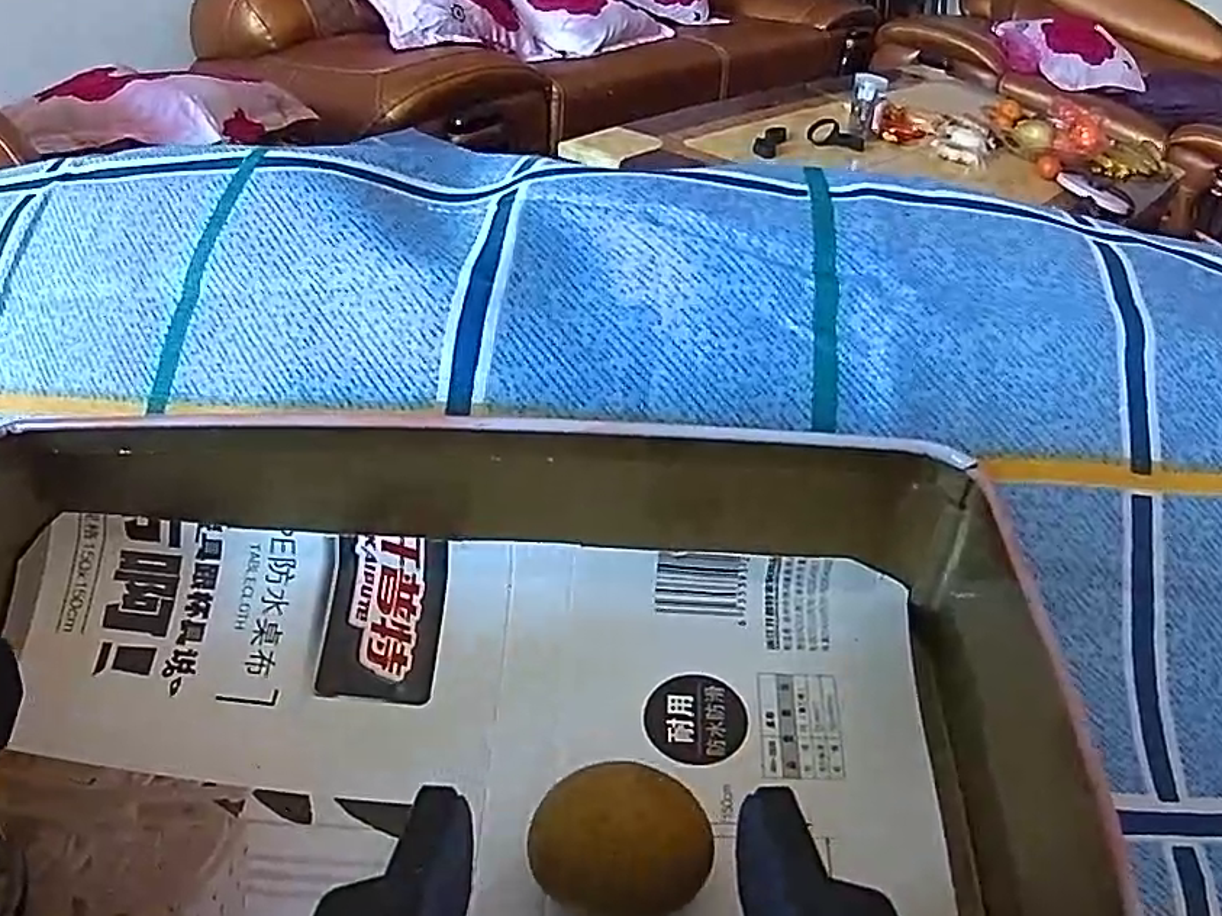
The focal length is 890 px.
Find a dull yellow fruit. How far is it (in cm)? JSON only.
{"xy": [624, 841], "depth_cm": 12.3}
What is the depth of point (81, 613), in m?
0.170
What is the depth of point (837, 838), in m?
0.146
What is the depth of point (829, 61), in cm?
256.9
